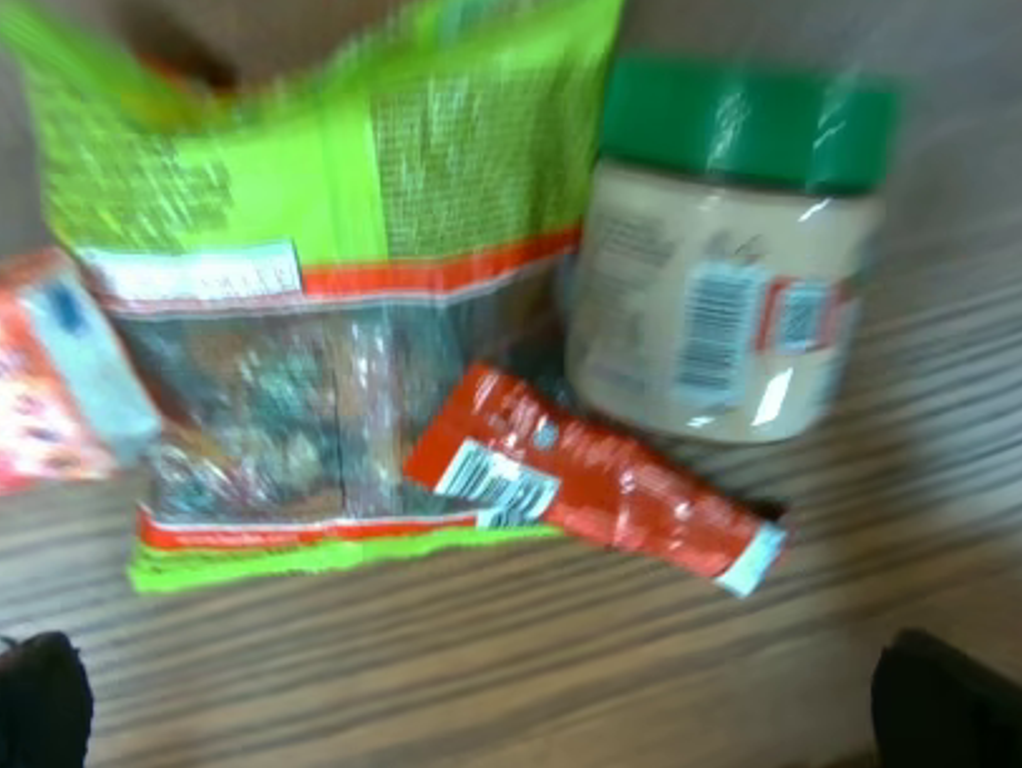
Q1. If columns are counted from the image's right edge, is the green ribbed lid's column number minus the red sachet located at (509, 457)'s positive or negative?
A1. Negative.

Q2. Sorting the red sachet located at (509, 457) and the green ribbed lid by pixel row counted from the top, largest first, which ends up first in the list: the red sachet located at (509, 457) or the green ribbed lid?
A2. The red sachet.

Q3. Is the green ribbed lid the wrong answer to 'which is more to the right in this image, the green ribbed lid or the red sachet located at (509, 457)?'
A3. No.

